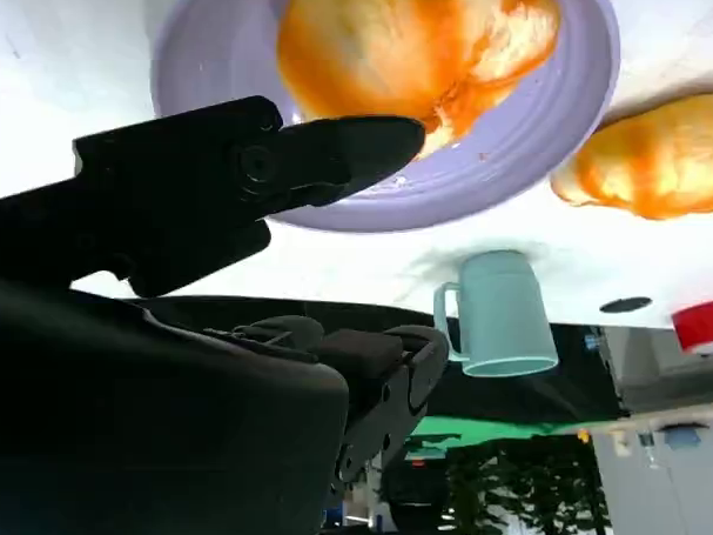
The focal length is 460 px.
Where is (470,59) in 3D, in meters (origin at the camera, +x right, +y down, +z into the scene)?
(0.038, -0.070, 0.154)

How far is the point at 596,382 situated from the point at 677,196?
2.854ft

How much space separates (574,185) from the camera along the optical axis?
0.26 m

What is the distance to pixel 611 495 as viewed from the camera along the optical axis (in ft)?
7.18

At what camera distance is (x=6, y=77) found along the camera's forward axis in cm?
19.9

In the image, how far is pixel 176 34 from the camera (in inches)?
6.49

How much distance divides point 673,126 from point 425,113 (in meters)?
0.14

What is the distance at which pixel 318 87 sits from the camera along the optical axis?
0.16m

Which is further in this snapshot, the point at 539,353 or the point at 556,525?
the point at 556,525

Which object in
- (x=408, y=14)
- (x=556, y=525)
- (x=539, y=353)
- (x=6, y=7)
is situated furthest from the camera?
(x=556, y=525)

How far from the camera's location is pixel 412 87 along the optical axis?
154mm

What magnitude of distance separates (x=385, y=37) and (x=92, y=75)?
0.14m

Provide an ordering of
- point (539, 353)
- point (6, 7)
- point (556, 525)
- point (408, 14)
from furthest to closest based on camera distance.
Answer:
point (556, 525) → point (539, 353) → point (6, 7) → point (408, 14)

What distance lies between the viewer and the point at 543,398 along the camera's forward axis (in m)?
0.91

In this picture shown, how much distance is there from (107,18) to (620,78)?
0.743 ft

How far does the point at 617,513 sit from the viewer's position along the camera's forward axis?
216.2 centimetres

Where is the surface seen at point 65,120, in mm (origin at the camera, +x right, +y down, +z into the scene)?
(-143, -72, 225)

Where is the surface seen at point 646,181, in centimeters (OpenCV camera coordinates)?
(14.8, -4.4, 23.3)

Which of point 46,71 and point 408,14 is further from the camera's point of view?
point 46,71

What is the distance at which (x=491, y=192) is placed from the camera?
26.9 cm

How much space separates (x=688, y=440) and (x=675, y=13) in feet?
7.29

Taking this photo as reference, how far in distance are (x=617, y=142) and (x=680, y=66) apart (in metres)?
0.04

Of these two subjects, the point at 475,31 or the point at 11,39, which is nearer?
the point at 475,31
